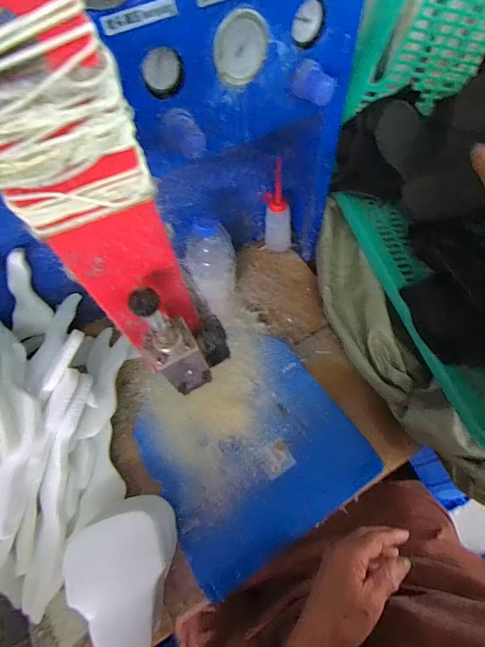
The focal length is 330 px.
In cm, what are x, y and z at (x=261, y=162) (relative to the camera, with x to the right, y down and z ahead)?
(3.4, -28.3, 58.7)

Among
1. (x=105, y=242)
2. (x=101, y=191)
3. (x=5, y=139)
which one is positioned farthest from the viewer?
(x=105, y=242)

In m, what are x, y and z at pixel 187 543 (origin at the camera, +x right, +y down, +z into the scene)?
(-0.076, 0.302, 0.458)

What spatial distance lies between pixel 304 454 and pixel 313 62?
0.508m

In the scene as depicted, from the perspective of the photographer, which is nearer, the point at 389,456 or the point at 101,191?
the point at 101,191

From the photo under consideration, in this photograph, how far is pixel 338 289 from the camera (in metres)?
0.568

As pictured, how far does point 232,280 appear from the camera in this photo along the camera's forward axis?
0.627 meters

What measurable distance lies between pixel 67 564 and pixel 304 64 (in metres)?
0.619

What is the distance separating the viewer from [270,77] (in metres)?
0.359

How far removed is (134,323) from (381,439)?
0.434m

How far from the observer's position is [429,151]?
57.2cm

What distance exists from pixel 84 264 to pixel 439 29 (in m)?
0.629

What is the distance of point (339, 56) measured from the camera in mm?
382

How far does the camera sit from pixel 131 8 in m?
0.263

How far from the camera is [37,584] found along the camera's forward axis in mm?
431

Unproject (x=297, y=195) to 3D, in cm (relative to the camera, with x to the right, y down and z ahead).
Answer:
(10.8, -25.0, 65.1)

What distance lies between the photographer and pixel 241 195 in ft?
2.026

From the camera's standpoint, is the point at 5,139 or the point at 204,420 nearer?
the point at 5,139

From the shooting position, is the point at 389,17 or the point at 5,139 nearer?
the point at 5,139

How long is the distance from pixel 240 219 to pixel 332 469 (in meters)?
0.471

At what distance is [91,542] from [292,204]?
63.2 cm

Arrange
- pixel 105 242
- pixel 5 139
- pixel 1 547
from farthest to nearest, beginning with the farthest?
1. pixel 1 547
2. pixel 105 242
3. pixel 5 139

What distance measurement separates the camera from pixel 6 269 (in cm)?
48.7
